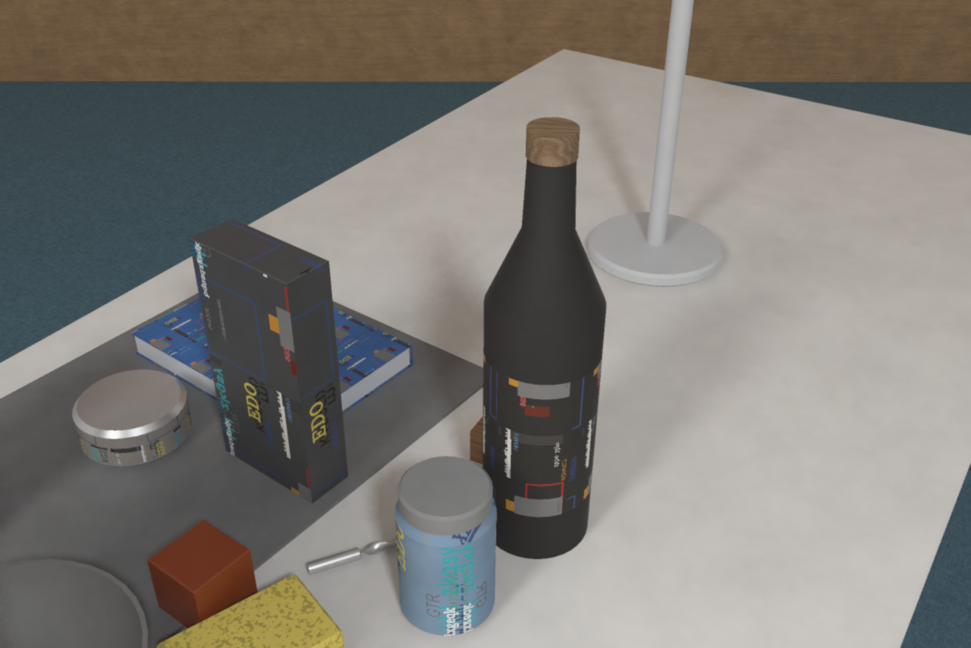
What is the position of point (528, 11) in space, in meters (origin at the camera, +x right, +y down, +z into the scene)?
(0.141, -1.026, 3.370)

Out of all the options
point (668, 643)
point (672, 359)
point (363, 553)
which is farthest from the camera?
point (672, 359)

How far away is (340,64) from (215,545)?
3.002 m

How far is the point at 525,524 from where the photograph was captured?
690 millimetres

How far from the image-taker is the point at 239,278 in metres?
0.673

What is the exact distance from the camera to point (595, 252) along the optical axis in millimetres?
1037

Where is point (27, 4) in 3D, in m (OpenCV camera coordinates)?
(-1.487, -1.038, 3.329)

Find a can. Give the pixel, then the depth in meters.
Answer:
(132, 417), 0.772 meters

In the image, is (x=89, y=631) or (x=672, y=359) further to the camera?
(x=672, y=359)

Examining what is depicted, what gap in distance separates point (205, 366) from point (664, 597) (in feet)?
1.367

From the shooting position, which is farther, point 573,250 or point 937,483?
point 937,483

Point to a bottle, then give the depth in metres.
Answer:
[543,360], 0.613 metres

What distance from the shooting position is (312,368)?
2.269 feet

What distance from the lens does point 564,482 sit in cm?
67.2

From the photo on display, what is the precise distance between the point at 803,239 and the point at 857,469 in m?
0.368

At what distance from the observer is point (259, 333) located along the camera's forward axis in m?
0.687

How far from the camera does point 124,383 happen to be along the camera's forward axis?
2.648 feet

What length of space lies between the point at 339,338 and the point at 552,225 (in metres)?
0.347

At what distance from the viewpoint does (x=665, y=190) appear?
101.2 centimetres
